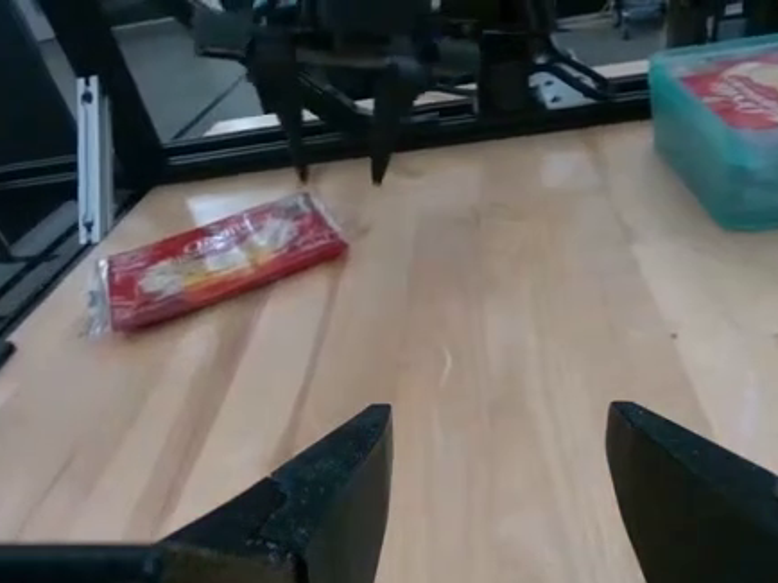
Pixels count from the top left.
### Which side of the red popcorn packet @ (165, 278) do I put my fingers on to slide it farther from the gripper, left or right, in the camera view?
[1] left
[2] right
2

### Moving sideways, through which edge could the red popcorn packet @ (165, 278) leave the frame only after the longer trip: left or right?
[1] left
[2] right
2

